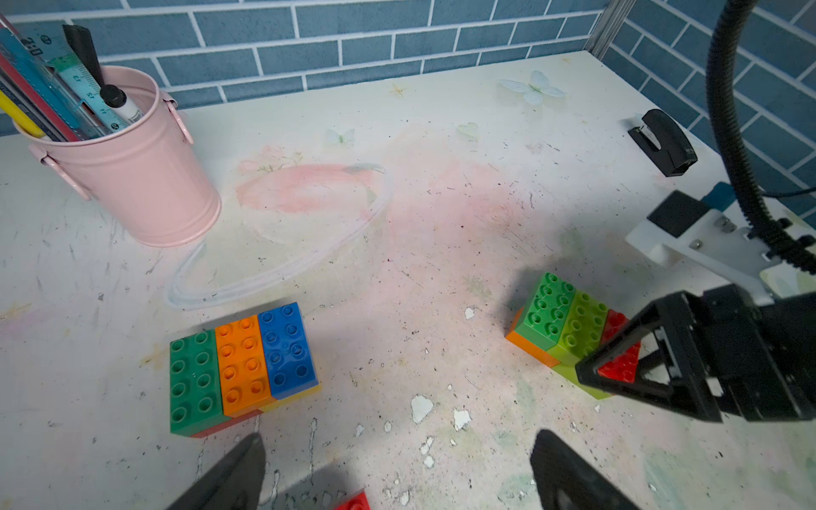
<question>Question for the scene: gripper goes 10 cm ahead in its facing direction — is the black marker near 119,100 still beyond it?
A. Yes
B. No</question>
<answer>A. Yes</answer>
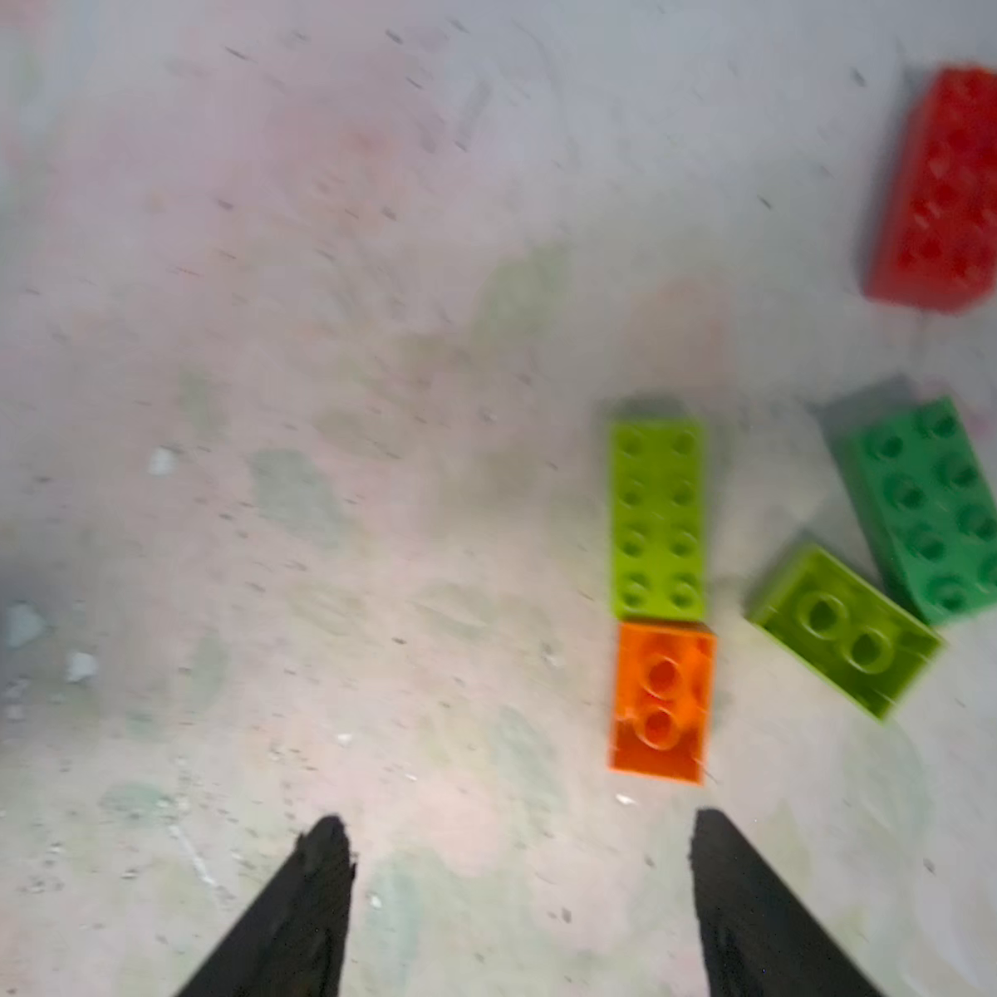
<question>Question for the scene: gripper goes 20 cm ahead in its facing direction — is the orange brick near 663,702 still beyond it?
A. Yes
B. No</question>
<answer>B. No</answer>
